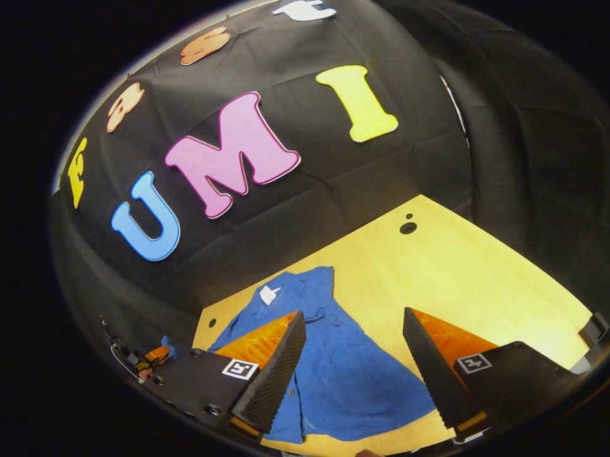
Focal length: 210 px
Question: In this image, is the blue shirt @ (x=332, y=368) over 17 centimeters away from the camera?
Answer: Yes

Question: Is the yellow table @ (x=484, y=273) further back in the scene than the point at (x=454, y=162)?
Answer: No

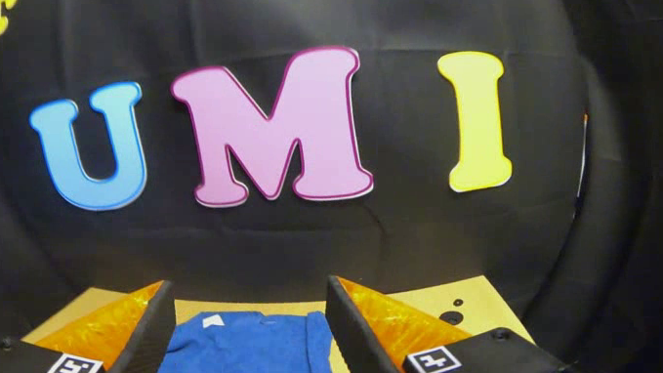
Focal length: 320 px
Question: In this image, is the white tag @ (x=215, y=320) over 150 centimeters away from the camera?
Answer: No

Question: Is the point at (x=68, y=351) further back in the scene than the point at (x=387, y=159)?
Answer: No

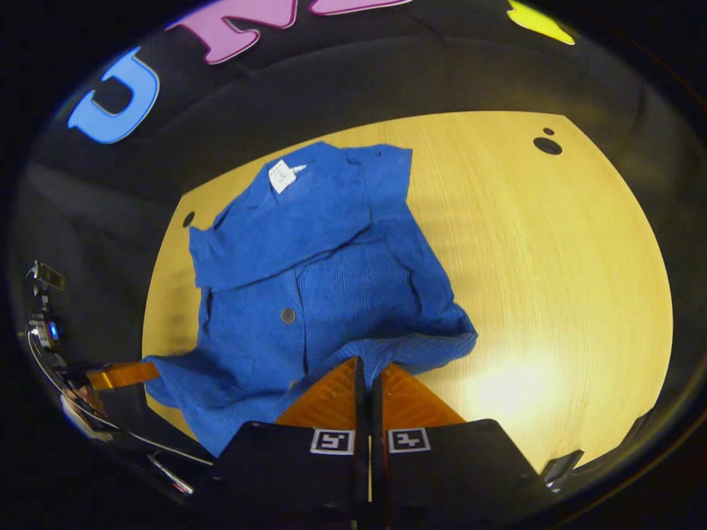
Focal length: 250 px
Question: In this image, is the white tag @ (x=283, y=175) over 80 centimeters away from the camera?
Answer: No

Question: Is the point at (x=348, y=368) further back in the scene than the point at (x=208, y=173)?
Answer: No

